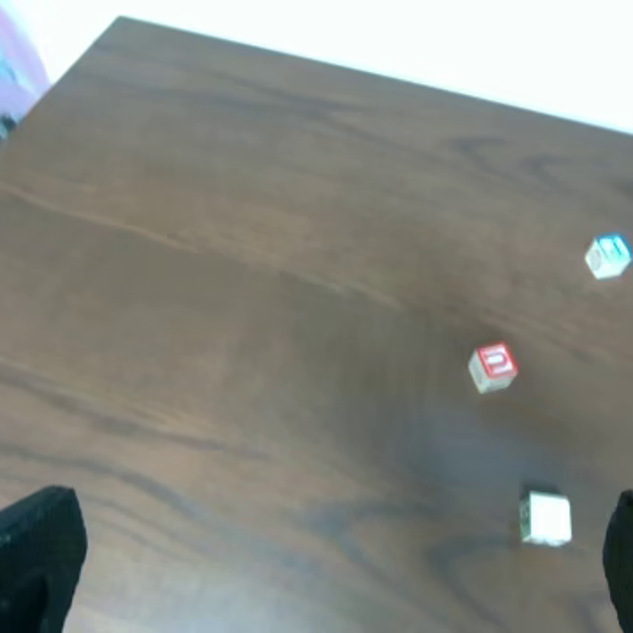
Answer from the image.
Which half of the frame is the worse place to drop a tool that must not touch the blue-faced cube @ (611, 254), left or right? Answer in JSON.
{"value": "right"}
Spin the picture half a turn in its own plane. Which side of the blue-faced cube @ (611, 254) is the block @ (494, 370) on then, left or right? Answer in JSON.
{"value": "right"}
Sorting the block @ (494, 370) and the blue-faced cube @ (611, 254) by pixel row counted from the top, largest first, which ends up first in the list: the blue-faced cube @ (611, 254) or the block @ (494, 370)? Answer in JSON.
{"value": "the block"}
